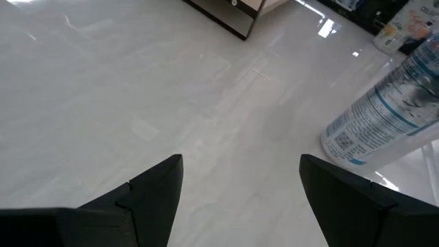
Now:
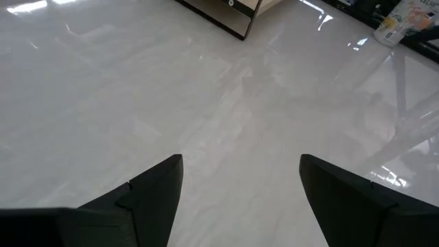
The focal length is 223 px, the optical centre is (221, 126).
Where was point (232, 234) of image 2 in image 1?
[228, 234]
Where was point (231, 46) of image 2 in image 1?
[232, 46]
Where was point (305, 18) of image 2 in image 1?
[306, 22]
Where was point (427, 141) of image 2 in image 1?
[421, 149]
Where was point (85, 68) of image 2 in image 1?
[84, 61]
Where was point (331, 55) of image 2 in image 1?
[331, 59]
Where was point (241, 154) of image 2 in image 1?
[239, 154]
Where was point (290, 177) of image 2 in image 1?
[287, 178]
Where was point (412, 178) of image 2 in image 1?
[408, 184]
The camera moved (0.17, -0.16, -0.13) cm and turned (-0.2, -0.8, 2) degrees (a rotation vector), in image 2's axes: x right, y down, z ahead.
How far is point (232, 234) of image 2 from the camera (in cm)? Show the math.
In image 1: (228, 234)
Lens distortion: small
Corrected for the turn = (228, 234) rotated by (0.2, 0.8, -2) degrees = (235, 233)
Shift in x = 235 − 232 = 3 px, too small to triangulate
Depth by eye ≈ 15.2 cm
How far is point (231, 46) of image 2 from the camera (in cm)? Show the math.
In image 1: (232, 46)
Lens distortion: small
Corrected for the turn = (232, 46) rotated by (0.2, 0.8, -2) degrees = (232, 45)
Shift in x = 232 − 231 = 1 px, too small to triangulate
Depth by eye ≈ 30.8 cm
